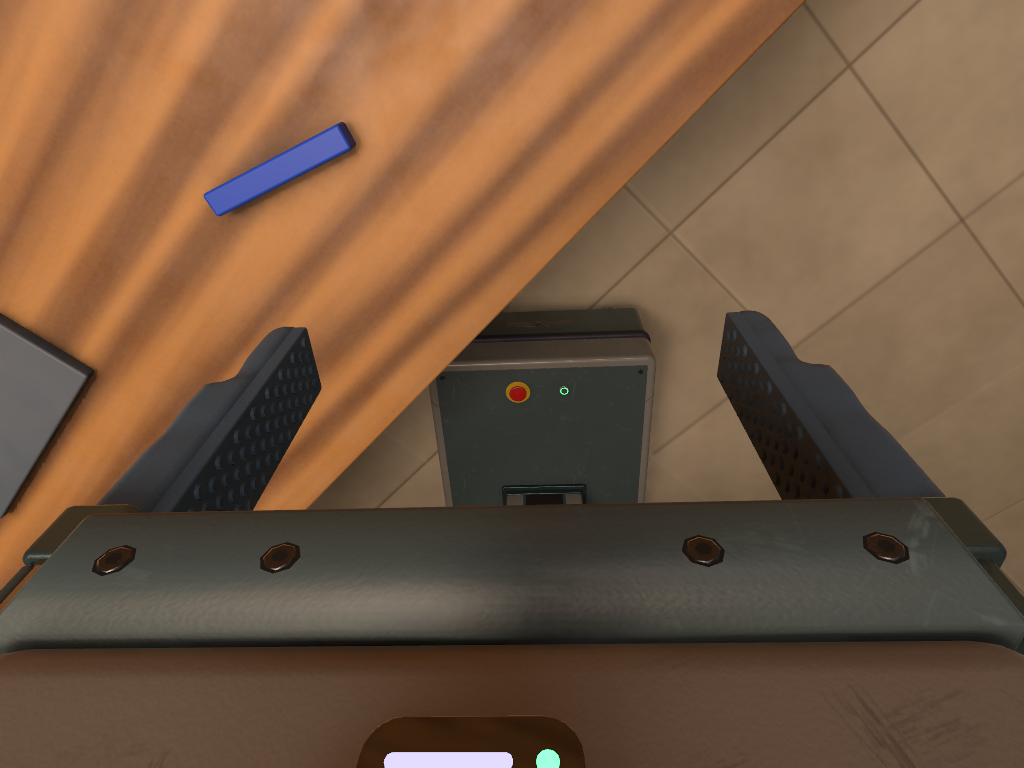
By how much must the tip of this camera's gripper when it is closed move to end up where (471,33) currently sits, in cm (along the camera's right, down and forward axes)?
(-2.1, -16.7, 13.6)

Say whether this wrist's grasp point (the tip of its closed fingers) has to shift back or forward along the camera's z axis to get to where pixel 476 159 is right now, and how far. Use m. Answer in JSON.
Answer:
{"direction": "forward", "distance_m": 0.167}

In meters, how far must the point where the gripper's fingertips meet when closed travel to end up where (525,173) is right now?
0.202

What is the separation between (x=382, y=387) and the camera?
1.344 ft

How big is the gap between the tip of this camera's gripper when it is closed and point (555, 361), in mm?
970

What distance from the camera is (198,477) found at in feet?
0.355

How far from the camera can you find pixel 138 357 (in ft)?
1.318

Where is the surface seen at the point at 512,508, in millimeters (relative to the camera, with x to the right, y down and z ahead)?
(0, 16, 77)

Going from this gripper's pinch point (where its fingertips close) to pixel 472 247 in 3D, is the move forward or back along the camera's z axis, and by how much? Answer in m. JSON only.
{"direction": "forward", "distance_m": 0.193}

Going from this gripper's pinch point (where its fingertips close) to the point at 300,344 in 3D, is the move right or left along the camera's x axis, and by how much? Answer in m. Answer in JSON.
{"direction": "left", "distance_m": 0.056}

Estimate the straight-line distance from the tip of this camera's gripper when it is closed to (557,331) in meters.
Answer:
1.071

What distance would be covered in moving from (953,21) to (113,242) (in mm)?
1348

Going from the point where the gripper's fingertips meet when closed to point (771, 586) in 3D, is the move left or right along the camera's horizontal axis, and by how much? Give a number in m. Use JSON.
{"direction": "right", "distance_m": 0.028}

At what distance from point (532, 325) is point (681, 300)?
35.1 centimetres

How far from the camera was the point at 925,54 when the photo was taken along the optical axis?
1077 mm

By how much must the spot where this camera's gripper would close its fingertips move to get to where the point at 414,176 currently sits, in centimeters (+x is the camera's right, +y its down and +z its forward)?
(-5.6, -10.8, 17.3)

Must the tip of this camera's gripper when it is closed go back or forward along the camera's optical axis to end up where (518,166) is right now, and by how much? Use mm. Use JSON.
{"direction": "forward", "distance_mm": 168}

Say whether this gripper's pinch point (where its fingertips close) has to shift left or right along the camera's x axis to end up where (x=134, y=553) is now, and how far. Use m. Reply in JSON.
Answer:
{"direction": "left", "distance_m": 0.047}

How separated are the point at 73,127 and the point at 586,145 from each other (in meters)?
0.281

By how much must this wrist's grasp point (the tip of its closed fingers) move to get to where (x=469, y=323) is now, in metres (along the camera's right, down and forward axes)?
(-0.028, -0.030, 0.219)
